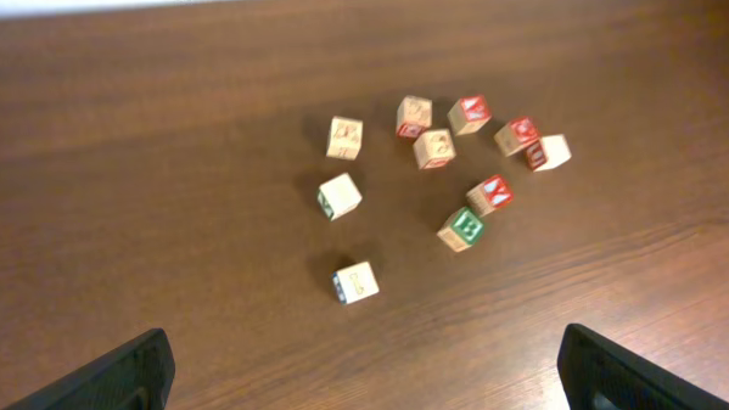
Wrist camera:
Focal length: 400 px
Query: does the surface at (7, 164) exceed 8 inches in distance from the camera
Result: yes
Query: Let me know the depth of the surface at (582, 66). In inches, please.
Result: 21.6
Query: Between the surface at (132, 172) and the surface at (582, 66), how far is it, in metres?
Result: 0.576
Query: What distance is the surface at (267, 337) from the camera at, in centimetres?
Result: 35.2
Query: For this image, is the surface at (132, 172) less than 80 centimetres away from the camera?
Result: yes
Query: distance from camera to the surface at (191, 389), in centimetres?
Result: 32.7
